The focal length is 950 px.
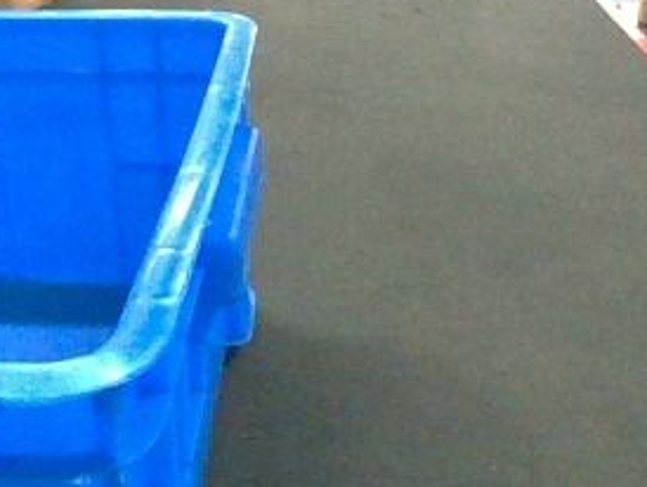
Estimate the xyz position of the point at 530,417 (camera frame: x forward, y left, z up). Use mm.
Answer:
(477, -105, -89)

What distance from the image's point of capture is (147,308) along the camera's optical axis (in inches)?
9.05

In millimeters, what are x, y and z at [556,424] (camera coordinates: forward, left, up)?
(472, -116, -91)

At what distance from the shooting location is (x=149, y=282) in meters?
0.241

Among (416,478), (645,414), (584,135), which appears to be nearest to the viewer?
(416,478)

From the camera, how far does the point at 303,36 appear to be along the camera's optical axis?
1110 millimetres

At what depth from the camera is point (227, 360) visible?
20.08 inches

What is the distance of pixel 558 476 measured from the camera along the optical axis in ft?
1.426

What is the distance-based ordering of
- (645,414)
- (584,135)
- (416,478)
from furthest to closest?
1. (584,135)
2. (645,414)
3. (416,478)

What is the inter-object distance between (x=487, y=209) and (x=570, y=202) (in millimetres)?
67

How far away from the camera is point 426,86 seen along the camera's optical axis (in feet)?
3.178

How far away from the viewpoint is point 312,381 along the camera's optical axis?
0.498 metres

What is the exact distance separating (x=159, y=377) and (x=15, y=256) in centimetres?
33.0

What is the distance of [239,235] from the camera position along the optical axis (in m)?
0.332

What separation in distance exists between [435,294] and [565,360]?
9.7 centimetres

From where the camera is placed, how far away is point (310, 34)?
44.13 inches

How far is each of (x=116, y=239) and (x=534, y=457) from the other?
0.254 meters

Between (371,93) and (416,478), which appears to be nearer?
(416,478)

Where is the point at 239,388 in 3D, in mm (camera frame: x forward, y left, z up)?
(487, 44, -76)

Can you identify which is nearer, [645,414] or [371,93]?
[645,414]

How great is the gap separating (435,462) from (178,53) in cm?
23.8

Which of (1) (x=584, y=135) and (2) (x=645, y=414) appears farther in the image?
(1) (x=584, y=135)

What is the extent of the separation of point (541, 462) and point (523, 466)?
0.011 m
